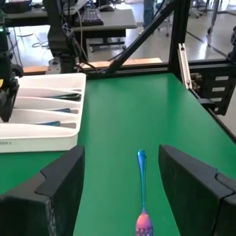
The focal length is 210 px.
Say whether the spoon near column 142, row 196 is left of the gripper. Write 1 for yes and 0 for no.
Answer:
0
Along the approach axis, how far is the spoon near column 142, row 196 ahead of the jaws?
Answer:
Approx. 0.185 meters
